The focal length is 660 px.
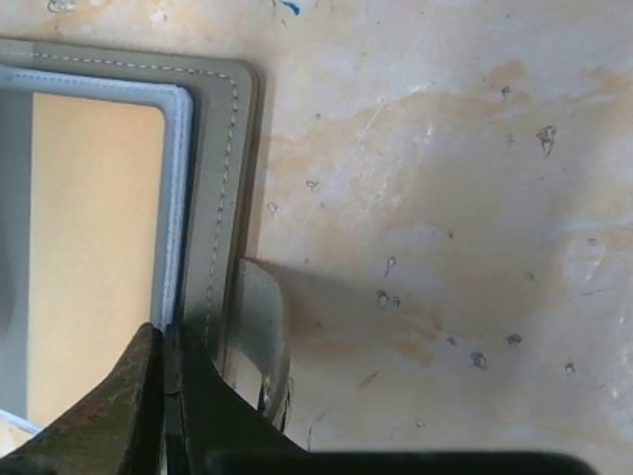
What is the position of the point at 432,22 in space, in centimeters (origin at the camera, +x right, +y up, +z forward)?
(2.0, 3.9, 12.6)

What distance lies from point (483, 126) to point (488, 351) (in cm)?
4.2

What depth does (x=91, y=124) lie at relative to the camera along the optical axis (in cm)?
14.3

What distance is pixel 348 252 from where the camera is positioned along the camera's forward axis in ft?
0.454

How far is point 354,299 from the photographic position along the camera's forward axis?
140 mm

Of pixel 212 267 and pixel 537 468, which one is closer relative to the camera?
pixel 537 468

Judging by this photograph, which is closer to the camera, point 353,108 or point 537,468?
point 537,468

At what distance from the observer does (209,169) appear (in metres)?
0.140

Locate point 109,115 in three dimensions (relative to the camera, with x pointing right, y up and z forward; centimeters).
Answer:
(-4.6, 2.7, 14.2)

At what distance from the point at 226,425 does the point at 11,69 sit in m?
0.108

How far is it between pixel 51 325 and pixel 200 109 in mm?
66

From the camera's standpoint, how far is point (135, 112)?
0.140 metres

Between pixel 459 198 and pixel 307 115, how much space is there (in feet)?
0.110

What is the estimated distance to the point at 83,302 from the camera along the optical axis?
152 mm

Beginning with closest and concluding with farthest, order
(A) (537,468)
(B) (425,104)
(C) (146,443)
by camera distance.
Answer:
1. (A) (537,468)
2. (C) (146,443)
3. (B) (425,104)

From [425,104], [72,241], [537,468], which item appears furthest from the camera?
[72,241]

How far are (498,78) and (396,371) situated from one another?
0.059m

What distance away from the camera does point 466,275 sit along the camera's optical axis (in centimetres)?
13.2

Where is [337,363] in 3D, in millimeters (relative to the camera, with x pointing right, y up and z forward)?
(4, -27, 143)

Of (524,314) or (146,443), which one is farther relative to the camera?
(524,314)

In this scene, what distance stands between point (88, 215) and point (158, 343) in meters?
0.039

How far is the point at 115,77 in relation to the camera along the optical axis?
0.143 m

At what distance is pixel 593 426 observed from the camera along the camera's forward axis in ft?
0.425
